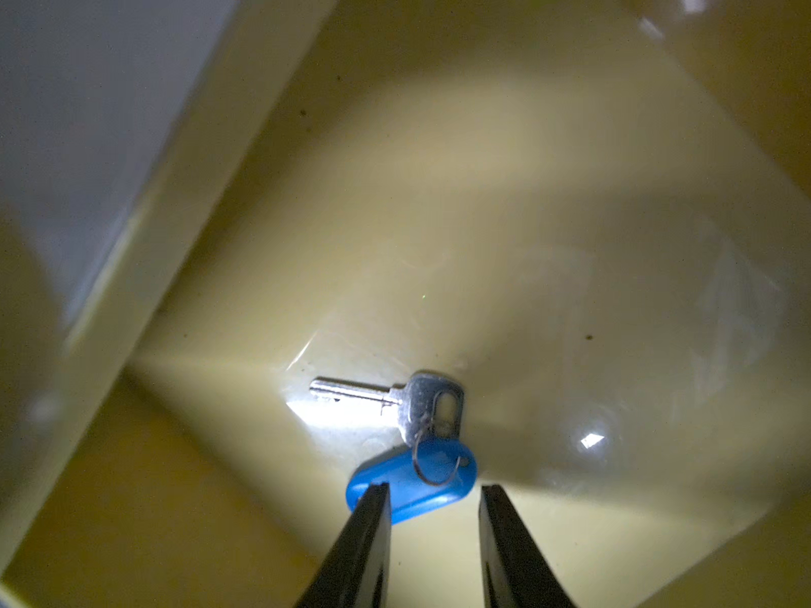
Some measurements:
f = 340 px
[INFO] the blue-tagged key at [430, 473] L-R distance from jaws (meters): left by 0.005
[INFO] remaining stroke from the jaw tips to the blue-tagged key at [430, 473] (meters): 0.013
